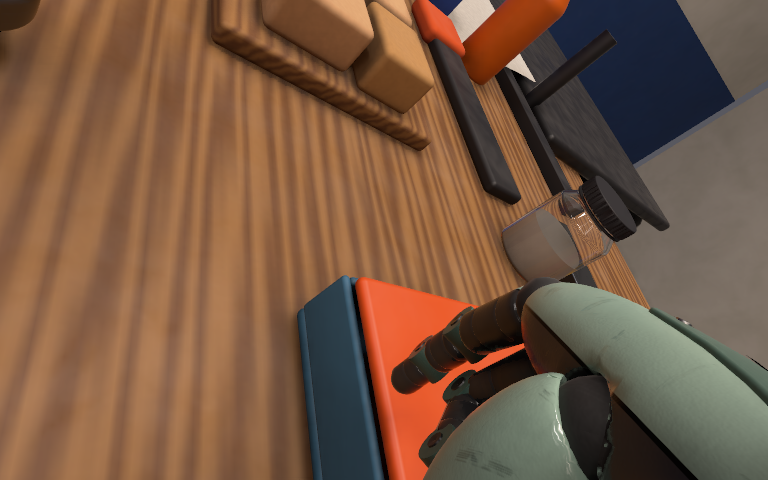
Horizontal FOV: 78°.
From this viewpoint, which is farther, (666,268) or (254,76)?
(666,268)

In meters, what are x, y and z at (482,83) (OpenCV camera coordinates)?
(0.156, -0.248, 0.748)

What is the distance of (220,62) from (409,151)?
0.194 m

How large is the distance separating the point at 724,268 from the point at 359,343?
4.348 metres

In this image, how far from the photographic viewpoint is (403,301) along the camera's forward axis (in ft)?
0.783

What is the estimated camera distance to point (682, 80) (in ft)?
11.432

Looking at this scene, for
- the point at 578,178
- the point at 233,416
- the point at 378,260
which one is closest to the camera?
the point at 233,416

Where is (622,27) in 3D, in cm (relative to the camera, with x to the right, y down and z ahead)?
(150.3, -134.0, 297.9)

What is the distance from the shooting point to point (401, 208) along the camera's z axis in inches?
15.53

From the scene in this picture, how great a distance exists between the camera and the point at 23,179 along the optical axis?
198 mm

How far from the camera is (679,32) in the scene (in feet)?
10.171

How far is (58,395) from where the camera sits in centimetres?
16.8

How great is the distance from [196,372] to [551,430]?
0.574ft

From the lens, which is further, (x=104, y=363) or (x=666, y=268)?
(x=666, y=268)

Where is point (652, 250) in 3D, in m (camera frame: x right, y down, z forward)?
(2.316, 0.091, 4.076)

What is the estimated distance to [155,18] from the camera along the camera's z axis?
12.14 inches

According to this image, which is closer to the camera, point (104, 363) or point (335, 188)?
point (104, 363)

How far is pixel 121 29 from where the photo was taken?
28.2 cm

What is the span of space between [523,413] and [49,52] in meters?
0.281

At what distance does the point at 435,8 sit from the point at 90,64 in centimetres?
57.0

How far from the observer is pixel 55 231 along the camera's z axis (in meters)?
0.196

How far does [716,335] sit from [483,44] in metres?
3.878

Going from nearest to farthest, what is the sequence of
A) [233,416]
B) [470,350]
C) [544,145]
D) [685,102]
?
[470,350]
[233,416]
[544,145]
[685,102]
